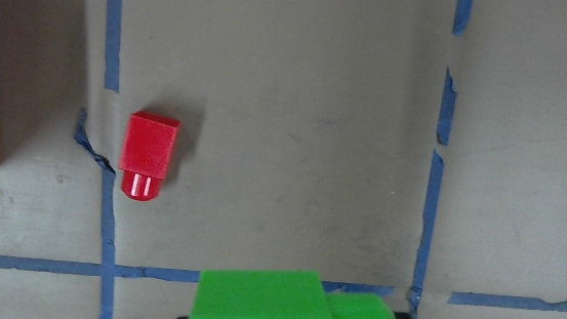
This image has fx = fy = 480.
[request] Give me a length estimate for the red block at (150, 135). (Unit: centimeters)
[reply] ~5.8 cm
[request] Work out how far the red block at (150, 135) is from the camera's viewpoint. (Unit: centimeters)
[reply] ~30.9 cm
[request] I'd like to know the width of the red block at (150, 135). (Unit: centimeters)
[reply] ~3.1 cm
